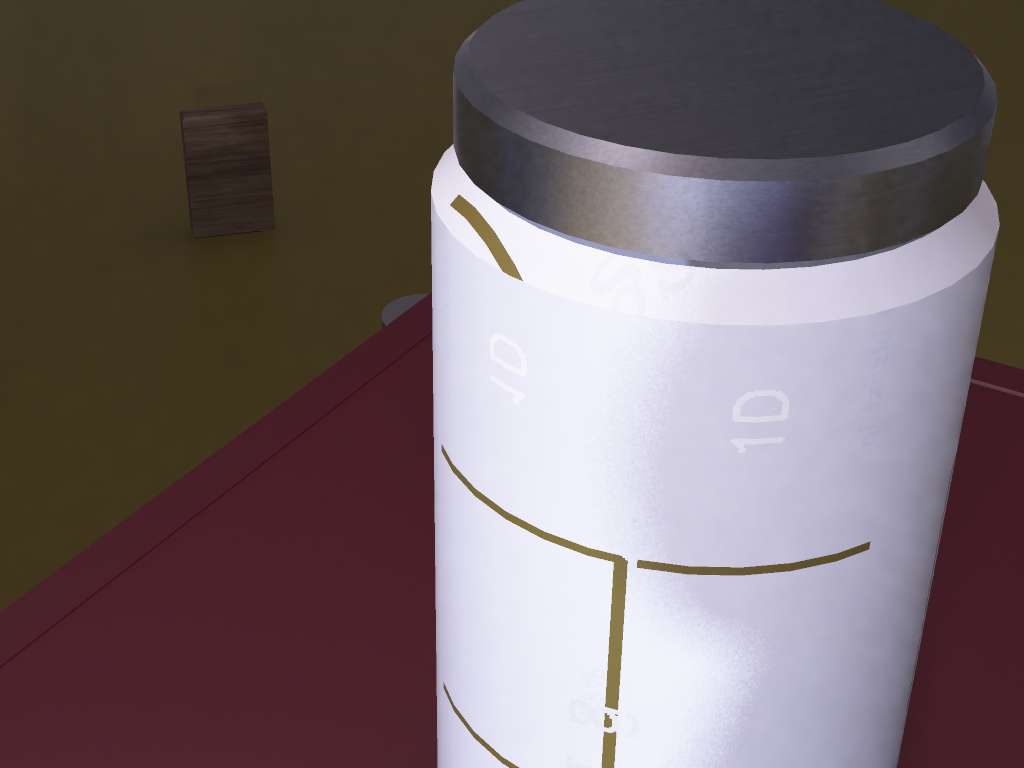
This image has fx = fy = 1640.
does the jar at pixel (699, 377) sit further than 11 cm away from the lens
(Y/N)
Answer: Y
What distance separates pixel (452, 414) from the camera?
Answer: 23.9 cm
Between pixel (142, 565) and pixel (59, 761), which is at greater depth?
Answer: Pixel (142, 565)
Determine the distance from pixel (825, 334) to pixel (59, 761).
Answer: 18.0 cm
